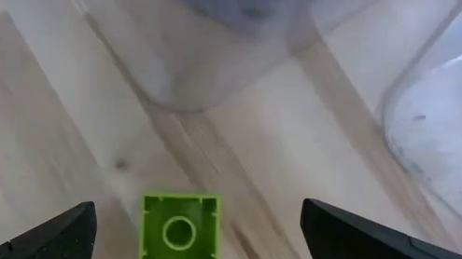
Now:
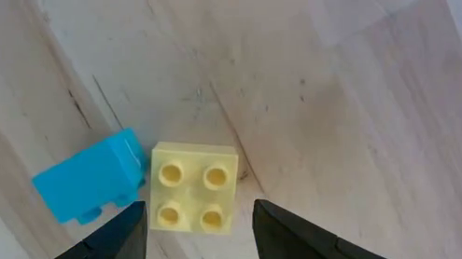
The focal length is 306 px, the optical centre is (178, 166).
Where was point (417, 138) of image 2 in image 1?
[10, 119]
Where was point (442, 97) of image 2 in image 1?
[24, 85]
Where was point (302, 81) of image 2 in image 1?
out of view
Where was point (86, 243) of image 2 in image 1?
on the gripper
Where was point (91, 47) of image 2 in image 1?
out of view
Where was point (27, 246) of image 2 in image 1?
out of view
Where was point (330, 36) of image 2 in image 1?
out of view
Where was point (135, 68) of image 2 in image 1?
out of view
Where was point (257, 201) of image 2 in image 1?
on the gripper
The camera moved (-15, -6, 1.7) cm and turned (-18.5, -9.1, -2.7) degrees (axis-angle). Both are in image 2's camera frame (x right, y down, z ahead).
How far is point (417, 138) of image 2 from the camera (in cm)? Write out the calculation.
In image 1: (10, 119)
Lens distortion: small
Corrected for the turn = (10, 119) rotated by (18.5, 9.1, 2.7) degrees = (59, 9)
Parallax in x = 59 - 417 = -358 px
Pixels from centre = 59 - 178 = -119 px
Depth = (focal length * move right - pixels from centre * move ahead) / parallax = (306 * (-15) - (-119) * 1.7) / (-358) = (-4590 - (-202.3)) / (-358) = -4387.7 / (-358) = 12.3 cm
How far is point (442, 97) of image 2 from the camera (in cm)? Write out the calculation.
In image 1: (24, 85)
Lens distortion: too large to triangulate
Depth ≈ 11.6 cm
